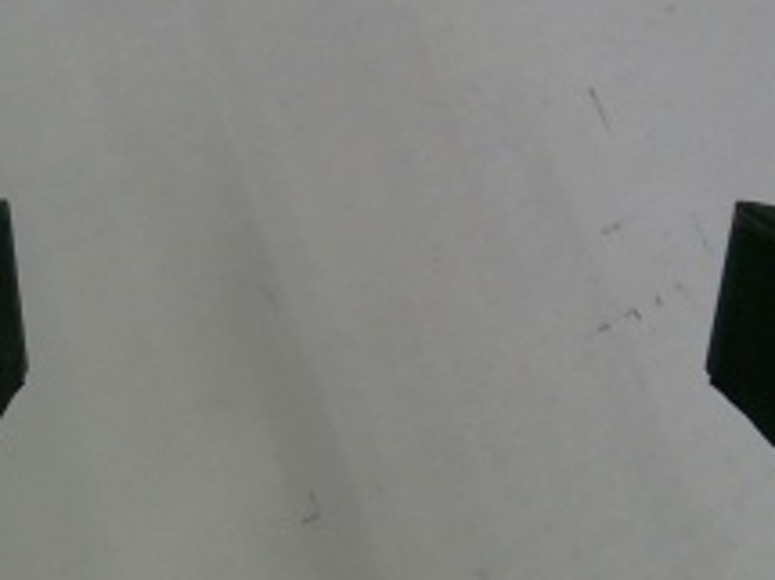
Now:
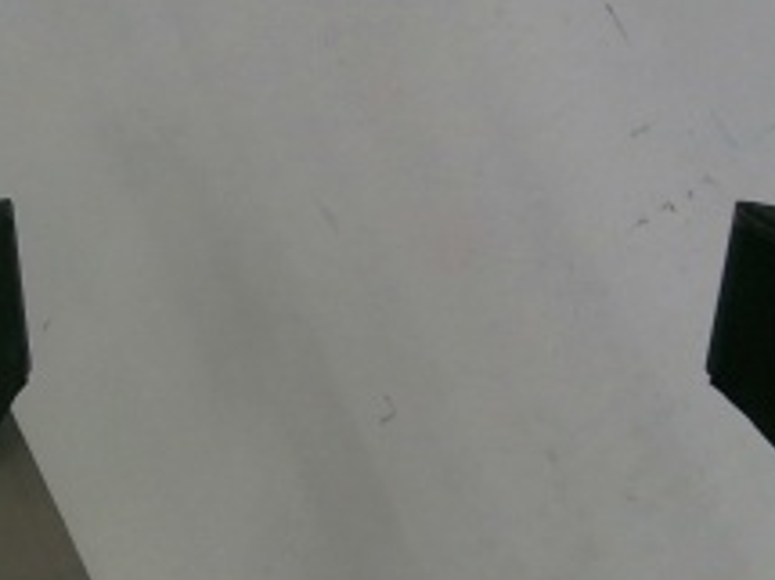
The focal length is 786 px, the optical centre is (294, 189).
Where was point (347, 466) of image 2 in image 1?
[262, 567]
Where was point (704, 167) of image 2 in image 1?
[677, 273]
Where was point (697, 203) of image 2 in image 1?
[665, 312]
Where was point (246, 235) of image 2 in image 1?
[178, 310]
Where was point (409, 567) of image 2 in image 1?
out of view
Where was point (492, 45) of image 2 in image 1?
[462, 122]
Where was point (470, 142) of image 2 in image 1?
[428, 226]
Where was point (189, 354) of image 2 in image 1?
[104, 433]
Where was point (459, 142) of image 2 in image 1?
[417, 226]
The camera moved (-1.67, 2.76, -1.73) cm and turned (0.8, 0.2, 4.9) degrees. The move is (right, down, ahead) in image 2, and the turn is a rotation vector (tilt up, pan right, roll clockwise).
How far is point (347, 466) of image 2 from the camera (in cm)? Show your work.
Same point in image 1: (262, 567)
Lens distortion: small
With the camera's turn undone = (262, 567) rotated by (-0.8, -0.2, -4.9) degrees = (292, 582)
Shift in y = 582 − 466 = 116 px
Pixels from centre = 582 − 189 = 393 px
Depth = (focal length × move down − pixels from centre × move ahead) / shift = (786 × 2.76 − 393 × (-1.73)) / 116 = (2169.36 − (-679.89)) / 116 = 2849.25 / 116 = 24.6 cm
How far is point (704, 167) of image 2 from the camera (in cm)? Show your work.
Same point in image 1: (677, 273)
Lens distortion: small
With the camera's turn undone = (677, 273) rotated by (-0.8, -0.2, -4.9) degrees = (680, 251)
Shift in y = 251 − 167 = 84 px
Pixels from centre = 251 − 189 = 62 px
Depth = (focal length × move down − pixels from centre × move ahead) / shift = (786 × 2.76 − 62 × (-1.73)) / 84 = (2169.36 − (-107.26)) / 84 = 2276.62 / 84 = 27.1 cm
